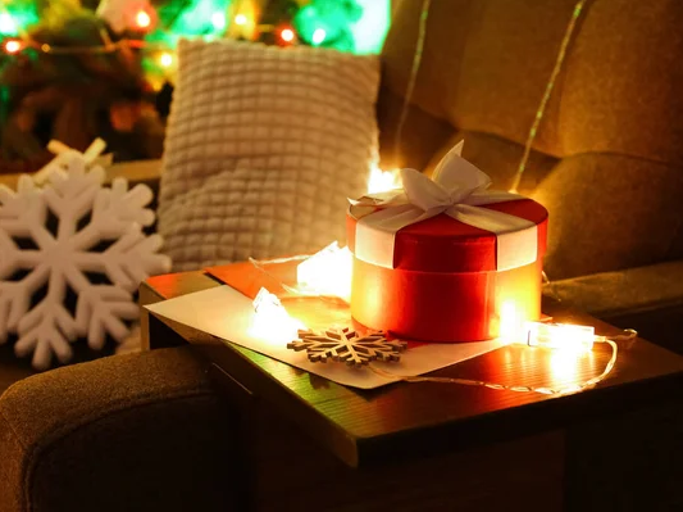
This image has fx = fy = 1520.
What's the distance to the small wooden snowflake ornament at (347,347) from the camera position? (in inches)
Approximately 54.8 inches.
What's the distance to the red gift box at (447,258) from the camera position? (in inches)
Approximately 54.6 inches.
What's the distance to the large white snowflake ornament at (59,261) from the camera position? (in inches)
Approximately 77.8 inches.
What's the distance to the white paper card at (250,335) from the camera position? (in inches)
Approximately 57.3 inches.
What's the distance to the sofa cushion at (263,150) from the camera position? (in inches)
Approximately 80.9 inches.
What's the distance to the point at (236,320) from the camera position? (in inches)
Approximately 59.3 inches.
